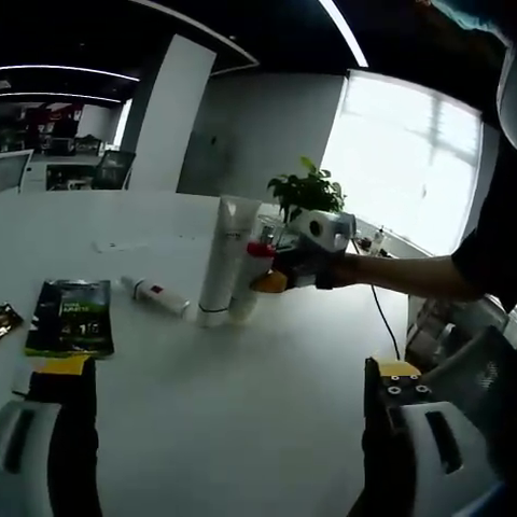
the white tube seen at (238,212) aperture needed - 1.5 inches
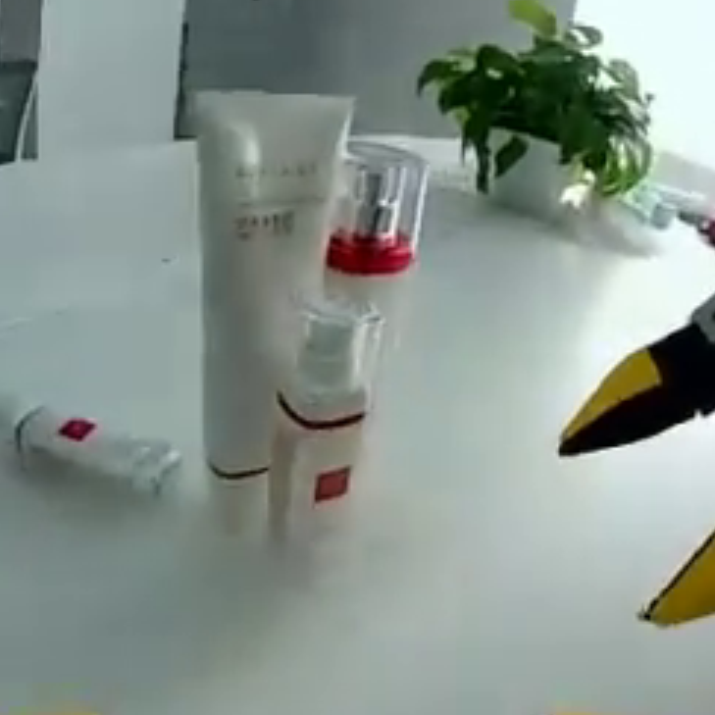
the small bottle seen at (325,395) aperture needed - 1.2 inches
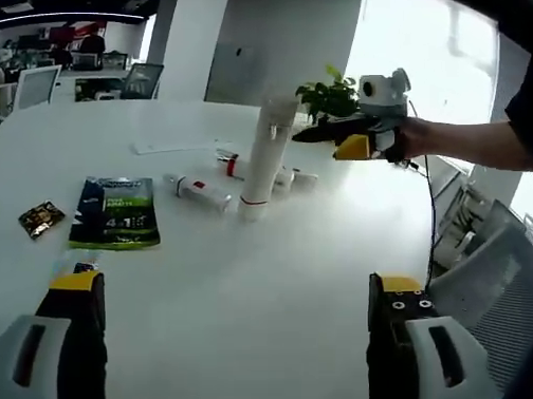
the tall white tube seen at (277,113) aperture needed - 1.6 inches
